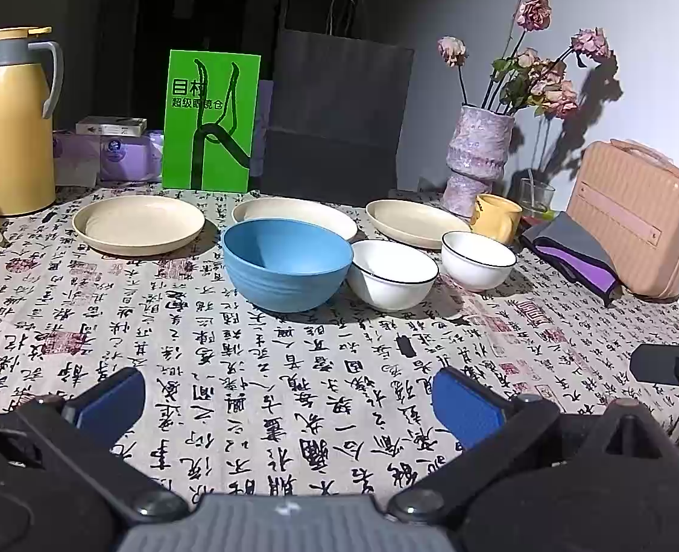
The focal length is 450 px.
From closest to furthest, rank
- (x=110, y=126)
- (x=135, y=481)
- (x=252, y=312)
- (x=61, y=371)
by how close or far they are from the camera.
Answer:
(x=135, y=481)
(x=61, y=371)
(x=252, y=312)
(x=110, y=126)

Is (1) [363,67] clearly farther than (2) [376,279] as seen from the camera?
Yes

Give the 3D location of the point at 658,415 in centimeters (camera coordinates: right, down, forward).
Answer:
(40.7, 17.5, 44.3)

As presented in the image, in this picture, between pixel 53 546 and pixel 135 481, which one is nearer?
pixel 53 546

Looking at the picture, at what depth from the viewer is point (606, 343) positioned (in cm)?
57.4

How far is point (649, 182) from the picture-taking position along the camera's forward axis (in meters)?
0.707

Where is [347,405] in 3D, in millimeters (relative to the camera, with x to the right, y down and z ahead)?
(9, 116, 397)

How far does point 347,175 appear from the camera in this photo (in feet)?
2.916

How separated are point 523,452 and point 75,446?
8.5cm

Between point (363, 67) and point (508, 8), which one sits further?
point (508, 8)

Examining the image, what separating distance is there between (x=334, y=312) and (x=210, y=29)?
4.498m

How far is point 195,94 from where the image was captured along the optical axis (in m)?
0.774

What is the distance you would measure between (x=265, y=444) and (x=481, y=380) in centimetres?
24.9

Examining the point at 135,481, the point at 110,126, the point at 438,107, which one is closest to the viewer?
the point at 135,481

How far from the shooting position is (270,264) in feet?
1.917

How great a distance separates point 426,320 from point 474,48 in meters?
1.460

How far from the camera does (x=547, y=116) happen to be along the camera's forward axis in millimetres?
1192

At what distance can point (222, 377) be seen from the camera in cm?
40.2

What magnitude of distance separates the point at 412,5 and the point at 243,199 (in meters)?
1.906

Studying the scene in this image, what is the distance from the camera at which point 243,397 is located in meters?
0.381

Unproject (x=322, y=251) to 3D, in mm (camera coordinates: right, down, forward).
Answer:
(-22, -31, 572)

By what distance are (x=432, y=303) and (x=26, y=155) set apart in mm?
670

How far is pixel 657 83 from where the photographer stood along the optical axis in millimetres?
779
